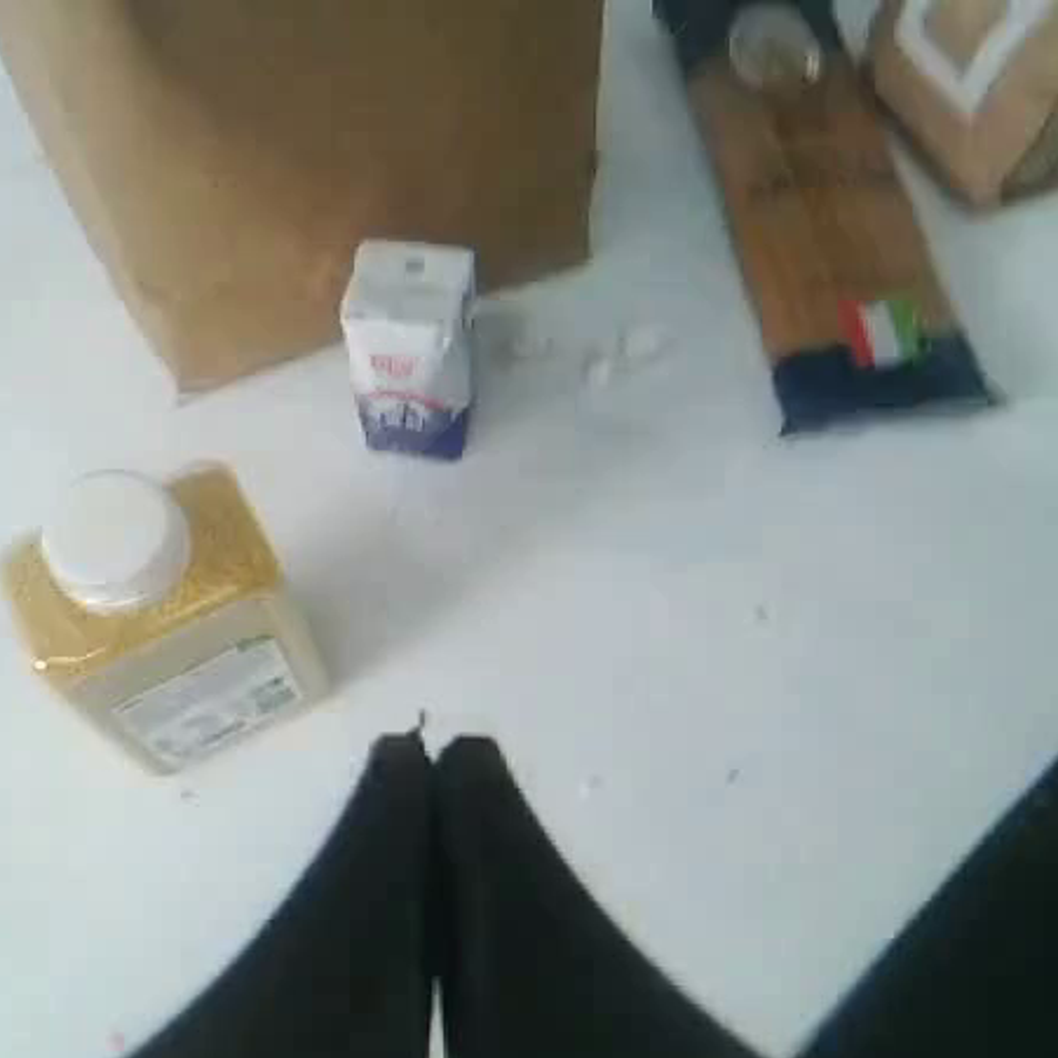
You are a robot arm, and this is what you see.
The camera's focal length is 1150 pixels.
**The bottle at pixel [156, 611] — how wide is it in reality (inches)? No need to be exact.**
Approximately 3 inches.

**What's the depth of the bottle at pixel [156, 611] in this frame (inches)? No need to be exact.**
Approximately 14 inches.

